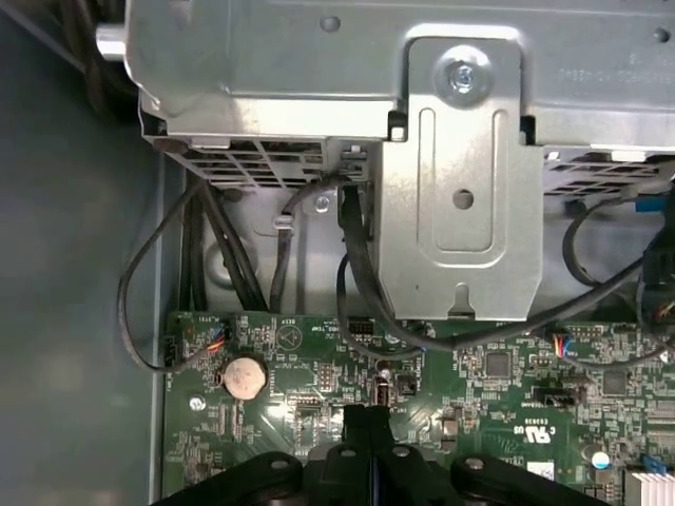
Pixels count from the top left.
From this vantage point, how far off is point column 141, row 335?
18.2cm
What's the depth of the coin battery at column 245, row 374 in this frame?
19.7cm
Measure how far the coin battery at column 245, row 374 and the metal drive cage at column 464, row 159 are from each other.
13.8cm
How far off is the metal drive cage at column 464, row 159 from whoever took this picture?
12.3cm
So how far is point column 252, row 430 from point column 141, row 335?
7.0cm
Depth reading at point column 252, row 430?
20.3cm
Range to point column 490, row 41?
12.4cm
